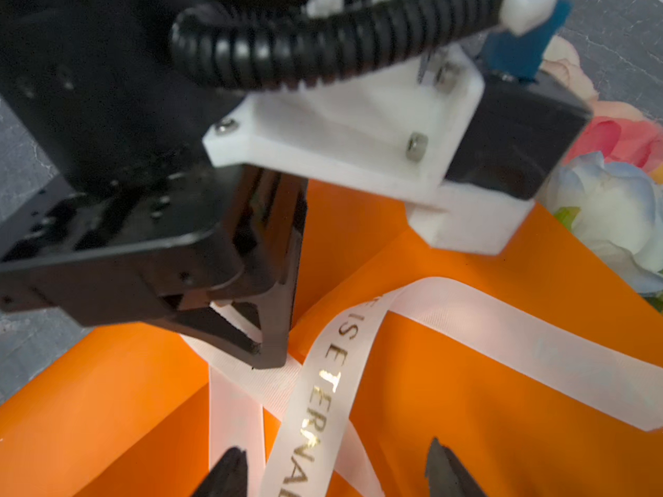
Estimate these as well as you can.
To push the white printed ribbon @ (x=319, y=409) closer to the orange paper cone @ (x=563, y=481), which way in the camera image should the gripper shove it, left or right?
right

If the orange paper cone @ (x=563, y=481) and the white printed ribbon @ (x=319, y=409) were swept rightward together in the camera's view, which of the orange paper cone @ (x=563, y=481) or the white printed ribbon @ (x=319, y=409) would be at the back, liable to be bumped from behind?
the white printed ribbon

